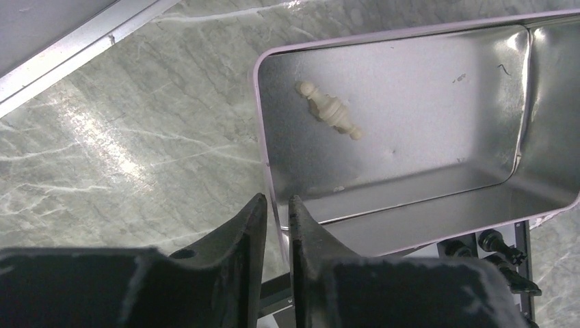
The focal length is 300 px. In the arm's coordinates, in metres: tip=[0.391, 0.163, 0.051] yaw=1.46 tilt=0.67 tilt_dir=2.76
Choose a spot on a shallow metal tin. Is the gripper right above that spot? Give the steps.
Shallow metal tin: at (457, 91)
Going straight down, the gripper lands at: (267, 180)
Offset right in the image ≈ 0.128 m
Offset up in the image ≈ 0.055 m
Image right, in the arm's axes = (cos(yaw), sin(yaw)) = (cos(1.46), sin(1.46)) = (0.111, 0.994)
Image up, in the arm's axes = (-sin(yaw), cos(yaw)) = (-0.994, 0.111)
Move = offset right * image right + offset up * image up = 0.128 * (0.111, 0.994) + 0.055 * (-0.994, 0.111) = (-0.040, 0.133) m
Goal = tip + move = (0.391, 0.163) + (-0.040, 0.133) = (0.351, 0.296) m
Length of the move = sqrt((-0.040)^2 + 0.133^2) = 0.139 m
Lined up (within 0.02 m)? 0.139 >= 0.02, so no
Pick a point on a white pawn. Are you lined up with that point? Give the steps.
White pawn: at (329, 109)
Going straight down, the gripper lands at: (267, 180)
Offset right in the image ≈ 0.037 m
Offset up in the image ≈ 0.043 m
Image right, in the arm's axes = (cos(yaw), sin(yaw)) = (cos(1.46), sin(1.46)) = (0.111, 0.994)
Image up, in the arm's axes = (-sin(yaw), cos(yaw)) = (-0.994, 0.111)
Move = offset right * image right + offset up * image up = 0.037 * (0.111, 0.994) + 0.043 * (-0.994, 0.111) = (-0.039, 0.042) m
Goal = tip + move = (0.391, 0.163) + (-0.039, 0.042) = (0.352, 0.205) m
Length of the move = sqrt((-0.039)^2 + 0.042^2) = 0.057 m
Lined up (within 0.02 m)? 0.057 >= 0.02, so no
